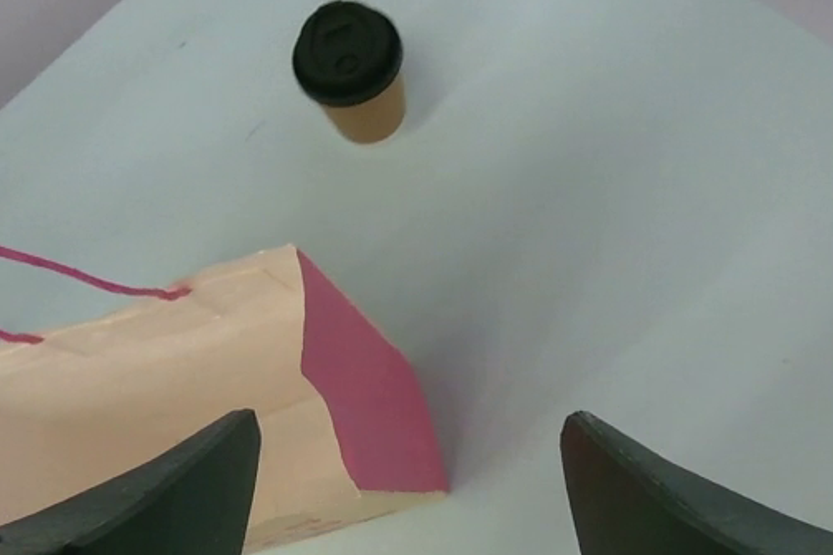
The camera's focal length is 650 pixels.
Q: After mirroring the image left-to-right, on which side of the gripper, right or left, would the black lid sit?
A: right
Q: Suppose the robot wants the paper bag at <7, 428> to leave its view as fast as possible. Should it rotate the camera right or left?
A: right
